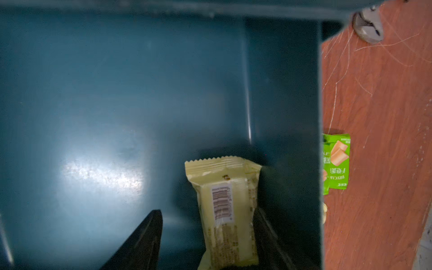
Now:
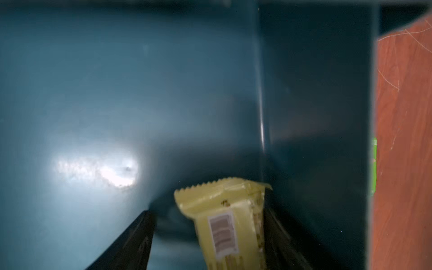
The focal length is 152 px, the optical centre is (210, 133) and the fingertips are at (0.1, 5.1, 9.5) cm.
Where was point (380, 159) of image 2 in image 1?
[354, 156]
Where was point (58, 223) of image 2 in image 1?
[67, 198]
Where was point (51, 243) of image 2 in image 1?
[61, 215]
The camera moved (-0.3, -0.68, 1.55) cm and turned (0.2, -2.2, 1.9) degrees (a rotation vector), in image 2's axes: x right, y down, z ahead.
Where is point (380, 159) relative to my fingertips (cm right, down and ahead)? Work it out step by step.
Same point in image 1: (354, 156)
Lens distortion: small
Corrected for the turn = (354, 156) rotated by (-0.2, 2.2, -1.9) degrees = (366, 152)
Shift in x = 366 - 380 = -14 px
Pixels from centre = 366 - 210 = 156 px
Depth = (focal length * move right - pixels from centre * move ahead) / shift = (152 * (-0.3) - 156 * 1.55) / (-14) = (-45.6 - 241.8) / (-14) = -287.4 / (-14) = 20.5 cm
Right of the camera ≈ 23.2 cm
Down from the camera ≈ 3.4 cm
Offset = (right, down, depth) - fingertips = (23.2, 3.4, 20.5) - (0.1, 5.1, 9.5) = (23.1, -1.7, 11.0) cm
Would closing now pinch that exact spot? no
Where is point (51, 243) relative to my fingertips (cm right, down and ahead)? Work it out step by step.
Same point in image 1: (61, 215)
Lens distortion: small
Corrected for the turn = (61, 215) rotated by (-0.2, 2.2, -1.9) degrees = (74, 217)
Shift in y = 217 - 243 = -26 px
Pixels from centre = 217 - 133 = 84 px
Depth = (focal length * move down - pixels from centre * move ahead) / shift = (152 * (-0.68) - 84 * 1.55) / (-26) = (-103.36 - 130.2) / (-26) = -233.56 / (-26) = 9.0 cm
Right of the camera ≈ -9.4 cm
Down from the camera ≈ 6.1 cm
Offset = (right, down, depth) - fingertips = (-9.4, 6.1, 9.0) - (0.1, 5.1, 9.5) = (-9.5, 1.0, -0.5) cm
Would closing now pinch that exact spot? no
